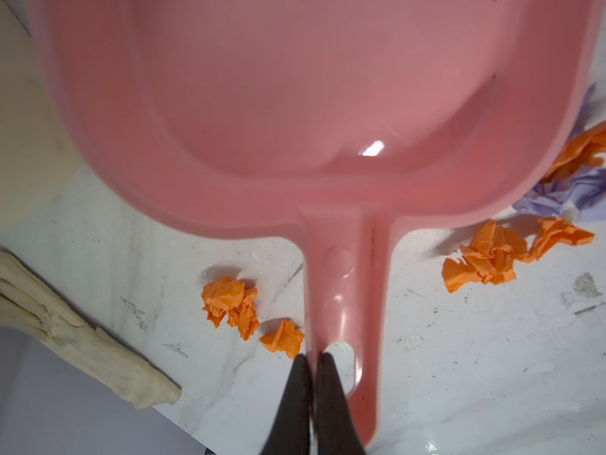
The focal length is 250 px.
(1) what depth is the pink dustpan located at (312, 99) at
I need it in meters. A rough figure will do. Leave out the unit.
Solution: 0.10
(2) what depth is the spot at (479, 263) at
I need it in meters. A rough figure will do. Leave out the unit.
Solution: 0.12
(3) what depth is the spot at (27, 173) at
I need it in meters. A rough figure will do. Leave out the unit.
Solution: 0.14
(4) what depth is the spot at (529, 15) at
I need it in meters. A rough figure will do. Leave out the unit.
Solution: 0.08
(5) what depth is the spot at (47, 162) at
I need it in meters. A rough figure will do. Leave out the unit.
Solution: 0.15
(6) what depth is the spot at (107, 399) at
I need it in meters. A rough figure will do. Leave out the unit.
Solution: 0.40
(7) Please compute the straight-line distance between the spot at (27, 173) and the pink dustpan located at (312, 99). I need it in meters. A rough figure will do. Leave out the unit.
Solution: 0.16
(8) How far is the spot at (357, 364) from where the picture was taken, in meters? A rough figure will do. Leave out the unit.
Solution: 0.09
